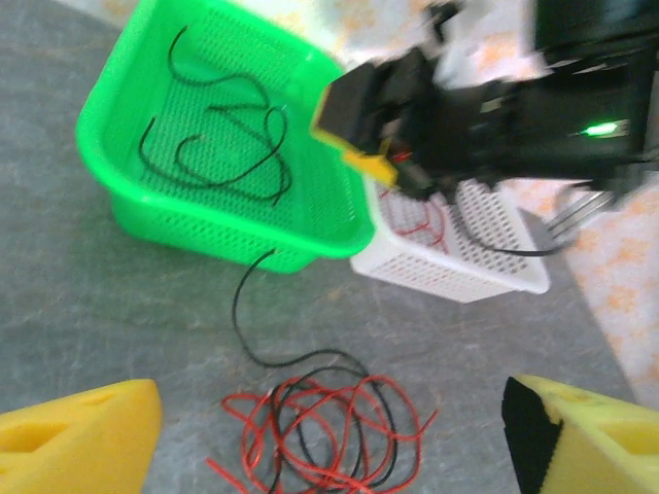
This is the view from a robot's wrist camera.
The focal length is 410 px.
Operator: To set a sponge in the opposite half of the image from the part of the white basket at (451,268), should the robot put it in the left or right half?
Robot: Left.
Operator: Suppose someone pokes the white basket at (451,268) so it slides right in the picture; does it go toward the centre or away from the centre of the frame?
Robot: Away from the centre.
